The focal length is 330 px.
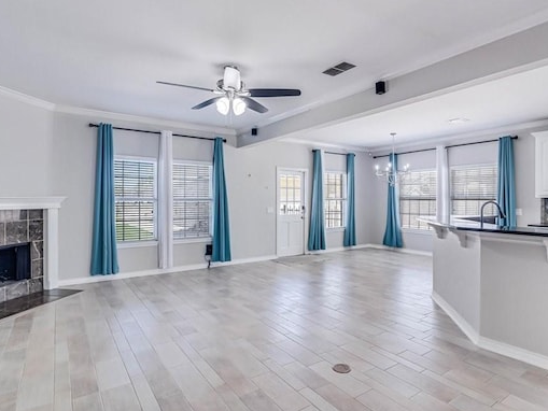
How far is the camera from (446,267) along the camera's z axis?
417 cm

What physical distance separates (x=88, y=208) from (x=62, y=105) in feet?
5.61

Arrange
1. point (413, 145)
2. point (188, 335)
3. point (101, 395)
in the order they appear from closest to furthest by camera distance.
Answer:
1. point (101, 395)
2. point (188, 335)
3. point (413, 145)

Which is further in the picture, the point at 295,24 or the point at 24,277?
the point at 24,277

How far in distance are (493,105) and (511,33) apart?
2782mm

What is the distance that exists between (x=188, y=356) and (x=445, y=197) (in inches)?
273

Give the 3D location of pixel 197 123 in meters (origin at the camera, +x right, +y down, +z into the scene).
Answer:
(-1.51, -1.63, 6.64)

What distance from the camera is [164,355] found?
3.05m

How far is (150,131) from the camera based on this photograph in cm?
631

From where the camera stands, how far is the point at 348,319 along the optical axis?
388cm

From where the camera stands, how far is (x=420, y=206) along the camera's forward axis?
28.0 ft

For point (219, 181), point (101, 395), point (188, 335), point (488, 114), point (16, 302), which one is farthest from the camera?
point (219, 181)

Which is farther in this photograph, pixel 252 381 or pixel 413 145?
pixel 413 145

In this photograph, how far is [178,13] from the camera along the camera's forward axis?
2.72 meters

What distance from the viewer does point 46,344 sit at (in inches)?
130

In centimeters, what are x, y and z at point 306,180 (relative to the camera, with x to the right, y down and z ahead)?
(84, -65, 847)

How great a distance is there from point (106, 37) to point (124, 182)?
134 inches

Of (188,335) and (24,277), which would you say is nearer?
(188,335)

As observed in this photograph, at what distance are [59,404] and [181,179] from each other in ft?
15.7

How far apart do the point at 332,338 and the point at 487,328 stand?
1468 millimetres

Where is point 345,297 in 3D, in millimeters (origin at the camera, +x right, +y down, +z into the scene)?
(1020, 1315, 4723)

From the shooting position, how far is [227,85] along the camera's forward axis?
3.64m

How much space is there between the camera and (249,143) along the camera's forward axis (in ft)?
22.4
